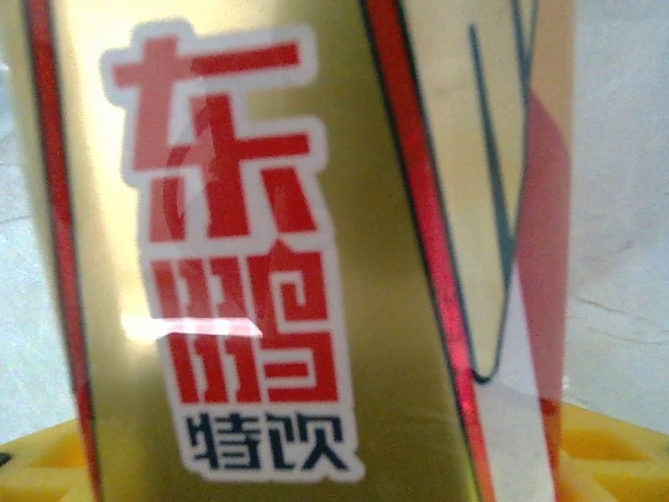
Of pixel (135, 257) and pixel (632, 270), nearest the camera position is pixel (135, 257).
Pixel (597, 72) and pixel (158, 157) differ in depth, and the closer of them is pixel (158, 157).
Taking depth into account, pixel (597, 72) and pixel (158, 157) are 9 cm apart.
